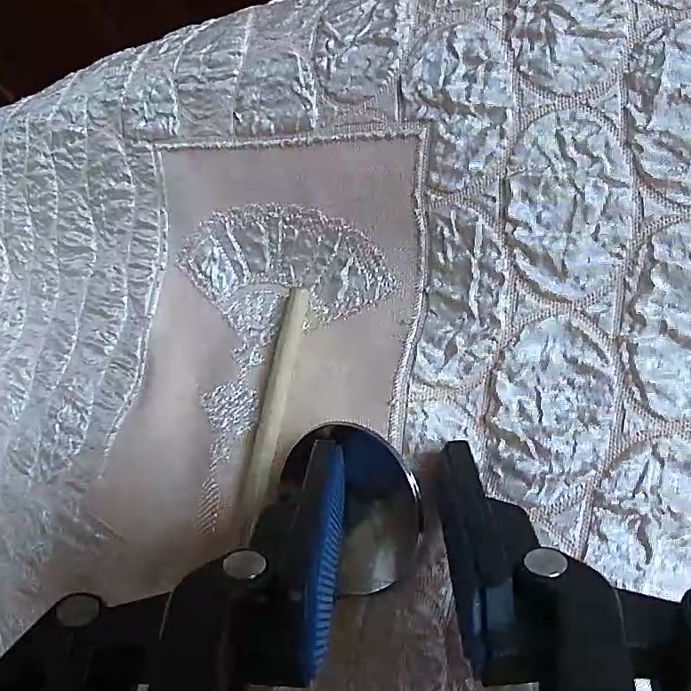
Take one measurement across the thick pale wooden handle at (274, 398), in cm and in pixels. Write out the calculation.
Physical span ≈ 6.8 cm
Edges: (246, 532), (299, 288)
Span in pixels = √((299 - 246)² + (532 - 288)²) = 250 px
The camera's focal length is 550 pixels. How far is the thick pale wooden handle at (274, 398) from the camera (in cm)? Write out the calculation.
Distance from the camera = focal length · physical span / span in pixels = 550 · 6.8 / 250 = 15.0 cm
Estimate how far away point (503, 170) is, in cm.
12.4
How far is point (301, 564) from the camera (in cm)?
7.7
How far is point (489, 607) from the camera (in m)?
0.070
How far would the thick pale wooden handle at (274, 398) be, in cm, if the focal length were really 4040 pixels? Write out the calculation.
Distance from the camera = focal length · physical span / span in pixels = 4040 · 6.8 / 250 = 109.9 cm
